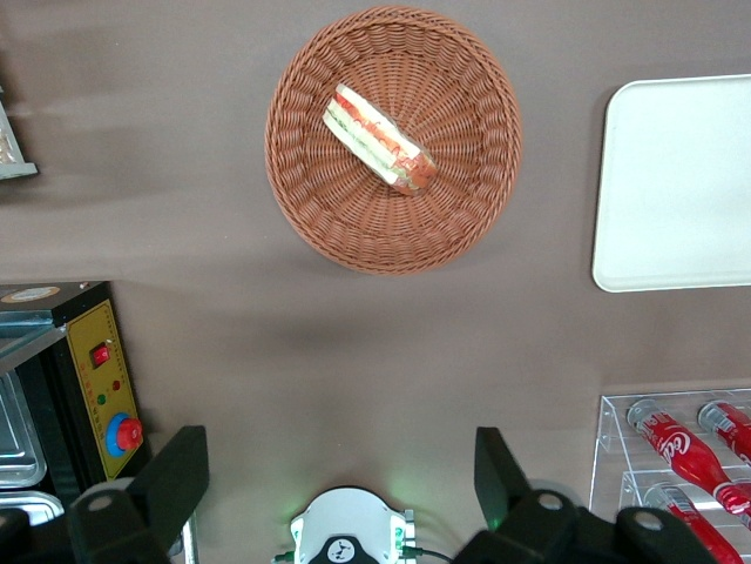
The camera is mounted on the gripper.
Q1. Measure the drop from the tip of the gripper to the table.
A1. The tips are 0.460 metres up.

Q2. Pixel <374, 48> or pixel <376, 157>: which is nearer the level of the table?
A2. Pixel <374, 48> is lower.

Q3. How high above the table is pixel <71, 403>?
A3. Its height is 0.129 metres.

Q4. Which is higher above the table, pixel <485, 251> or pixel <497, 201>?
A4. Pixel <497, 201> is higher.

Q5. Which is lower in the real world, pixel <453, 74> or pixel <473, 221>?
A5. It's pixel <453, 74>.

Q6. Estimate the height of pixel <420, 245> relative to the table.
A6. It's 0.032 metres up.

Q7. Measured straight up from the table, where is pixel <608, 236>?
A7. Its height is 0.000 metres.

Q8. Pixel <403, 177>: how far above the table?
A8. Its height is 0.133 metres.

